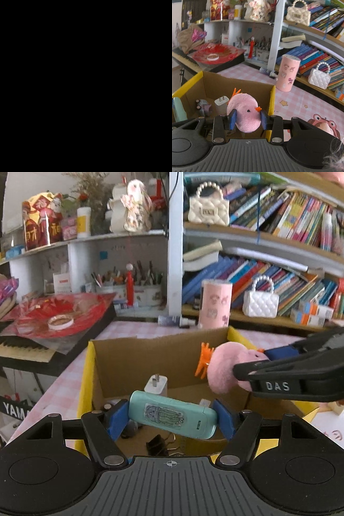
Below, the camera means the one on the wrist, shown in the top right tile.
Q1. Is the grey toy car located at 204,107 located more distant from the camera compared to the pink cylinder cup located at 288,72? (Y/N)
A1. N

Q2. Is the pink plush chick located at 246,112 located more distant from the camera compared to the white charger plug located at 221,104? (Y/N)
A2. N

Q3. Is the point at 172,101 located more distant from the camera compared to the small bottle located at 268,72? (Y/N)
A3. N

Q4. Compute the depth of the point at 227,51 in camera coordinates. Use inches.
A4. 24.6

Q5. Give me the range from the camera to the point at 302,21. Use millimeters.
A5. 370

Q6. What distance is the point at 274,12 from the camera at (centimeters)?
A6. 48.7

